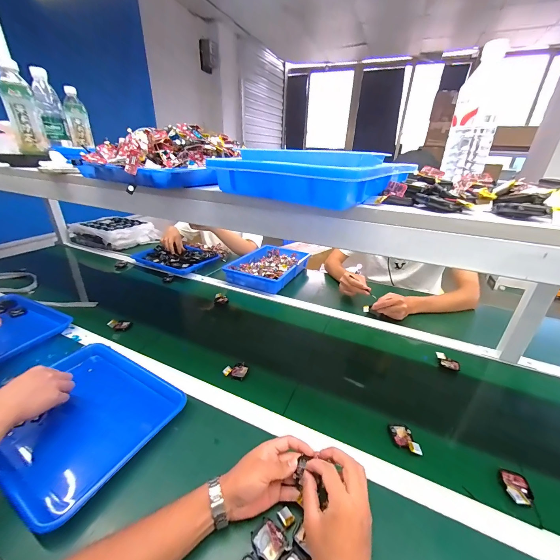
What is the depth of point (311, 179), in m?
0.32
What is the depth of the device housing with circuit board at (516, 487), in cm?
41.8
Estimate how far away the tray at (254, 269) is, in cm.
110.0
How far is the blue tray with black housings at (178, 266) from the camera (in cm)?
118.8
